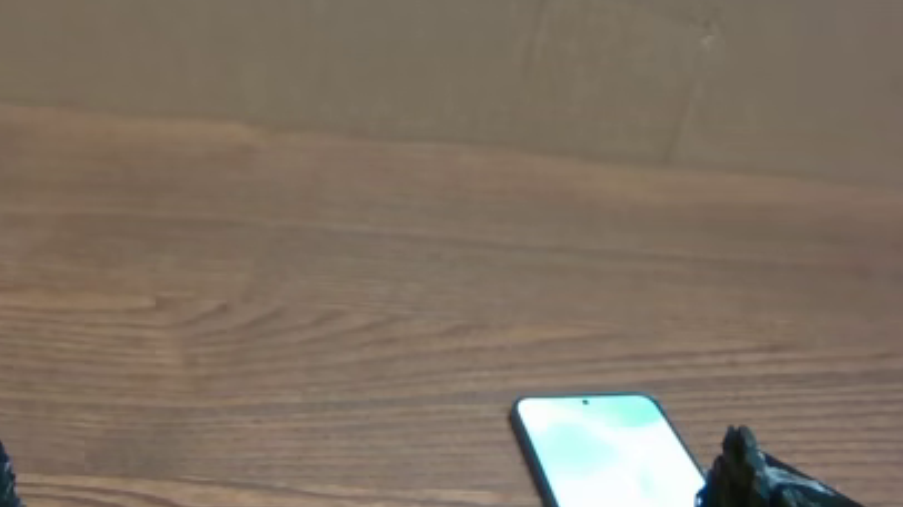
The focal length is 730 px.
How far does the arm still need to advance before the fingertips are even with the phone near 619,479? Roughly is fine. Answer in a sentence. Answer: The approach-axis offset between the TCP and the phone near 619,479 is 6 inches.
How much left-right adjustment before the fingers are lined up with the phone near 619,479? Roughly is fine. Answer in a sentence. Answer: I need to move sideways to line up with the phone near 619,479, and the move is 4 inches to the right.
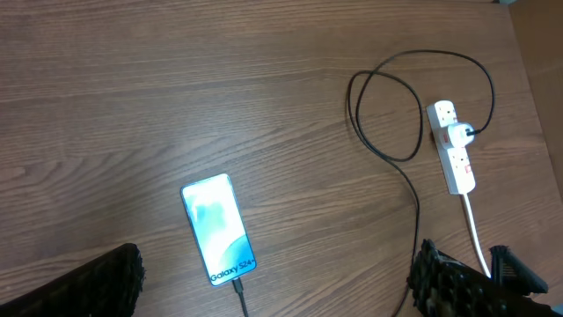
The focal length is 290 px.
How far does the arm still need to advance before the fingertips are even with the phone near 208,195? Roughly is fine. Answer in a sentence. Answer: The approach-axis offset between the TCP and the phone near 208,195 is 12 inches.
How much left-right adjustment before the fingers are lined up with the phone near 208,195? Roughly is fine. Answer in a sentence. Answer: I need to move sideways to line up with the phone near 208,195, and the move is 5 inches to the left.
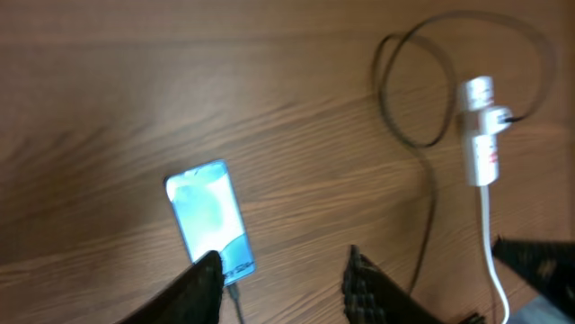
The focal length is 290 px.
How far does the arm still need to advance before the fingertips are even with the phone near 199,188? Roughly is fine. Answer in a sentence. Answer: The approach-axis offset between the TCP and the phone near 199,188 is 9 inches.
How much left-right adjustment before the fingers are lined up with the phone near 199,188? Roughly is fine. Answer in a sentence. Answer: I need to move sideways to line up with the phone near 199,188, and the move is 4 inches to the left.
